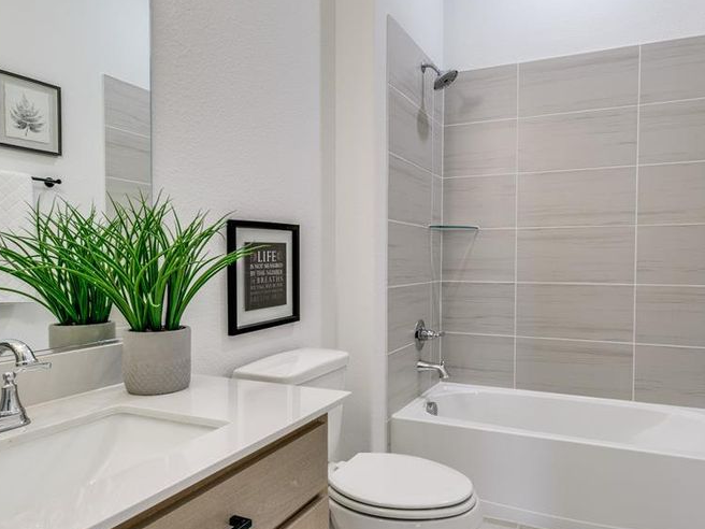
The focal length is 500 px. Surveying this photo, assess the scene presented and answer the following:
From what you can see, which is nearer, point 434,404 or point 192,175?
point 192,175

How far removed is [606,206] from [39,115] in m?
2.40

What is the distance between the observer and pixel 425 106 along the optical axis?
2.59m

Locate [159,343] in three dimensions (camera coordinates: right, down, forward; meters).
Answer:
(-0.42, 0.17, 1.16)

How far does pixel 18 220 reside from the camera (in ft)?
3.53

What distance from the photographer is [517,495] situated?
81.6 inches

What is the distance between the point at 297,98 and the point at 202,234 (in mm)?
859

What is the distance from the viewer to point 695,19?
2.25 meters

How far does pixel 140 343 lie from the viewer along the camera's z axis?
1.15m

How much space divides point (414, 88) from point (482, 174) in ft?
2.12

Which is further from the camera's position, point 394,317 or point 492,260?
point 492,260

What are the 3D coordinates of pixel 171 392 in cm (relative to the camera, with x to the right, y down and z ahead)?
(-41, 29, 119)

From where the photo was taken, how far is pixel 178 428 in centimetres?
104

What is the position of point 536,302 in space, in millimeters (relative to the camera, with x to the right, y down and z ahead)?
(1010, 208, 2638)

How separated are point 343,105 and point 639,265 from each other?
5.49 feet

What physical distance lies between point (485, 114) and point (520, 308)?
111 centimetres

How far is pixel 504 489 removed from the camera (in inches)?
82.8

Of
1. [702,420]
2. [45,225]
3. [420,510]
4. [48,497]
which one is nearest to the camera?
[48,497]

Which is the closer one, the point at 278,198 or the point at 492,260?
the point at 278,198

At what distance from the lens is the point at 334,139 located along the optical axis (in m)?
2.09

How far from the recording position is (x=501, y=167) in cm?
272

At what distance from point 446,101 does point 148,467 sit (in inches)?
101

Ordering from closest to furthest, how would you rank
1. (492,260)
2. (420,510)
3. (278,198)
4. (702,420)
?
1. (420,510)
2. (278,198)
3. (702,420)
4. (492,260)
